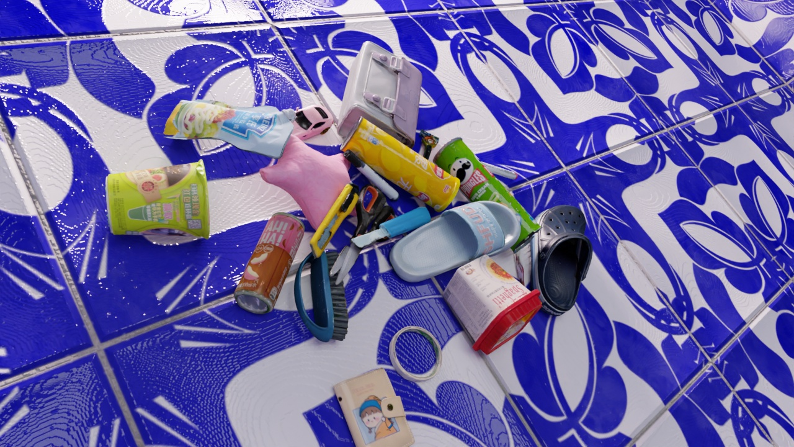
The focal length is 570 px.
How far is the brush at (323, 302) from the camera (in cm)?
82.5
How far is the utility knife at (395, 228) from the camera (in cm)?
93.4
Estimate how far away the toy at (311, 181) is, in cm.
89.8
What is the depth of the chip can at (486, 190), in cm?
106.8
